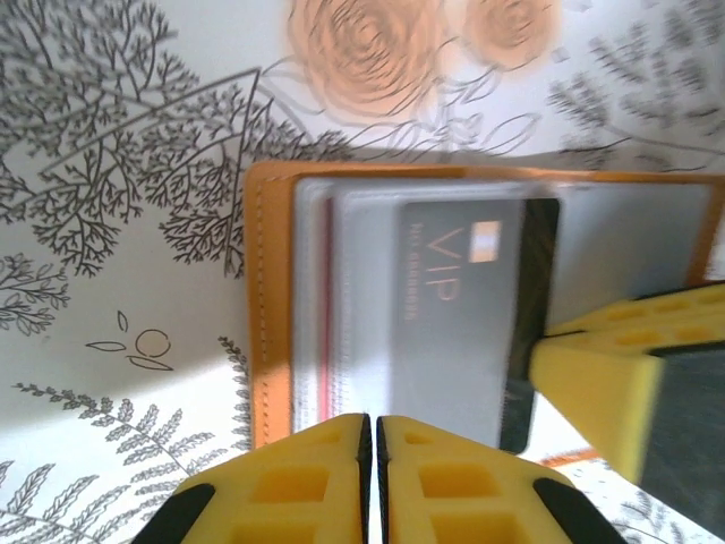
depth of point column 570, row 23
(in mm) 126
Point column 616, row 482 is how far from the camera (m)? 0.190
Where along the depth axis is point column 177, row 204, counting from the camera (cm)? 9.9
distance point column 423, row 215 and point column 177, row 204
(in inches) 2.3
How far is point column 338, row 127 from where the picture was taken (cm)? 10.9
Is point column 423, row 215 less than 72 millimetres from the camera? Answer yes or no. No
